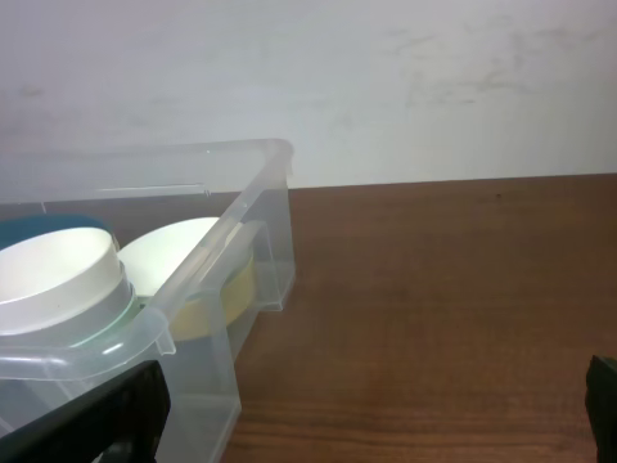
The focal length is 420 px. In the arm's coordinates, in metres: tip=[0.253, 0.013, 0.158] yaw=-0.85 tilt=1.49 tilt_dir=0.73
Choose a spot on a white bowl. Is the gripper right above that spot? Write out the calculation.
White bowl: pixel (17, 302)
Where the gripper would land: below the picture
Error right in the picture ≈ -0.183 m
Error up in the picture ≈ 0.097 m
Picture right, in the arm's axes = (cos(yaw), sin(yaw)) = (cos(-0.85), sin(-0.85)) = (0.660, -0.751)
Picture up, in the arm's axes = (-sin(yaw), cos(yaw)) = (0.751, 0.660)
Move = error right × picture right + error up × picture up = -0.183 × (0.660, -0.751) + 0.097 × (0.751, 0.660) = (-0.048, 0.201) m
New position = tip + move = (0.253, 0.013) + (-0.048, 0.201) = (0.205, 0.214) m
Distance to move = √((-0.048)² + 0.201²) = 0.207 m
Lined up (within 0.02 m)? 0.207 ≥ 0.02, so no
